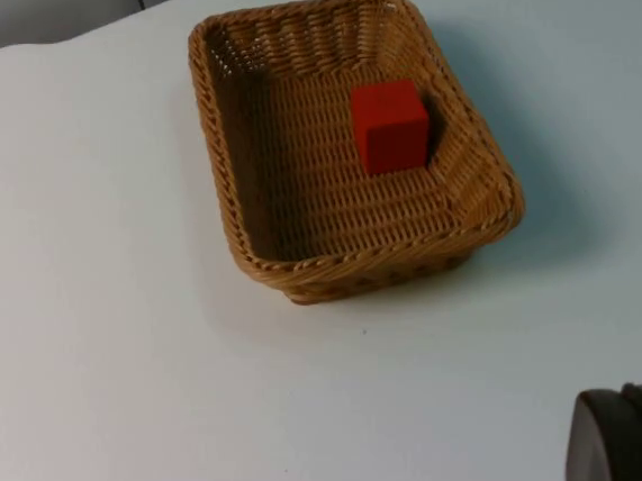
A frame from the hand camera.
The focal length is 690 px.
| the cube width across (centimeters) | 5.9 |
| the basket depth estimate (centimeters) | 48.4 |
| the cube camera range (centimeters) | 52.8 |
